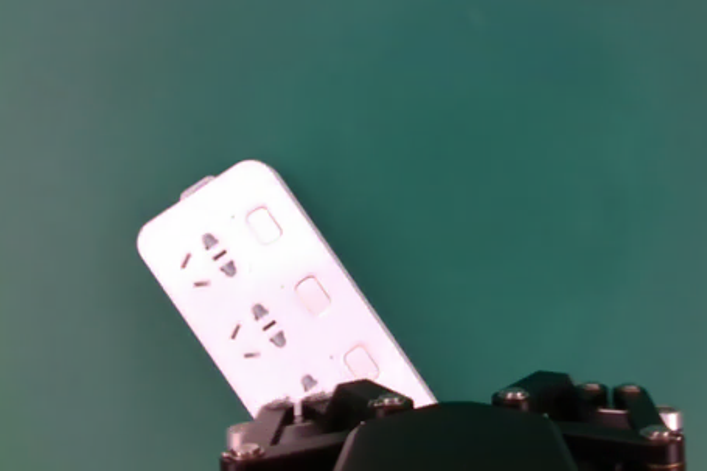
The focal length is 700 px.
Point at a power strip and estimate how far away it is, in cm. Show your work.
Position in the image: (269, 300)
Edge pixels: (215, 363), (345, 271)
Size in the image = √((345 - 215)² + (363 - 271)²) = 159 px
Physical size ≈ 7.7 cm
Depth = focal length · physical size / size in the image = 700 · 7.7 / 159 = 33.9 cm
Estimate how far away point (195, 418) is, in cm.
36.3
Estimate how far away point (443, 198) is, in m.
0.382
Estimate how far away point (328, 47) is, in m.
0.384
